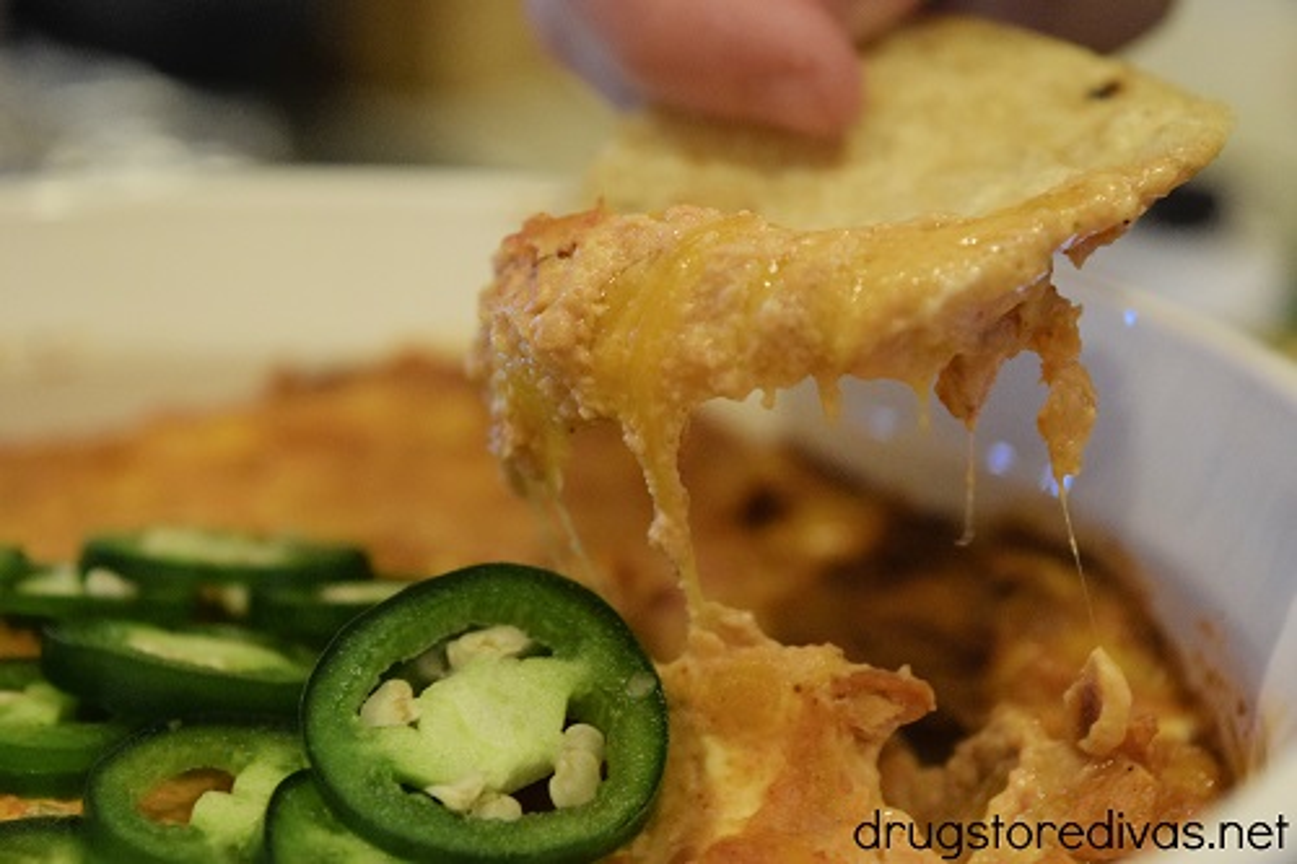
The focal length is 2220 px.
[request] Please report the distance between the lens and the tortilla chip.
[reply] about 20.1 cm
